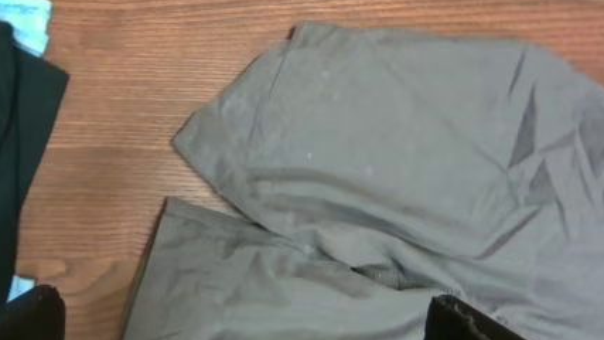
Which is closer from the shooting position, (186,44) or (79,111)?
(79,111)

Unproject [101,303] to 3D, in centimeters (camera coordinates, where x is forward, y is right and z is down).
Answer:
(34.5, -15.6, 10.4)

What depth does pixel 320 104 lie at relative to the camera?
0.407 metres

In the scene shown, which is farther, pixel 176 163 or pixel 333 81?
pixel 333 81

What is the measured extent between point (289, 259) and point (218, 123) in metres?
0.127

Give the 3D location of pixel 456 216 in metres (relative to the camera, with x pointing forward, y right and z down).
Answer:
(0.426, 0.135, 0.040)

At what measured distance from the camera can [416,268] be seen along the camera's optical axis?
41.0 centimetres

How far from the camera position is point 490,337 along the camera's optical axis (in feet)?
0.257

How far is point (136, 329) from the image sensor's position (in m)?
0.349

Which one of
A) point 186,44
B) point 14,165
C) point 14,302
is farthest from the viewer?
point 186,44

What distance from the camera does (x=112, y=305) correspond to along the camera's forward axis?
0.347 meters

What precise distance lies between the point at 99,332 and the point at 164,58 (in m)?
0.226

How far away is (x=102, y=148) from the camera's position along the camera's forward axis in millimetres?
358

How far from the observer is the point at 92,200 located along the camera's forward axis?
0.352 meters

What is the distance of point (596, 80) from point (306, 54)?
0.964 ft

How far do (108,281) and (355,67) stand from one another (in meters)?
0.277

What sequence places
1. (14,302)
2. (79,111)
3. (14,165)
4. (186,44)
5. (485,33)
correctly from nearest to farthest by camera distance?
1. (14,302)
2. (14,165)
3. (79,111)
4. (186,44)
5. (485,33)

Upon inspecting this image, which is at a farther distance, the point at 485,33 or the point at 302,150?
the point at 485,33

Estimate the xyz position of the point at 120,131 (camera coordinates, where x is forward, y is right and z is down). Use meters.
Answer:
(0.363, -0.149, -0.032)

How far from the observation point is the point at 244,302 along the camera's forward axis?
372 millimetres

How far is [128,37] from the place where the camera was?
1.223ft

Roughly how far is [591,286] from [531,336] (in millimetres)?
76

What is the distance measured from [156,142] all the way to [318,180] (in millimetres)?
141
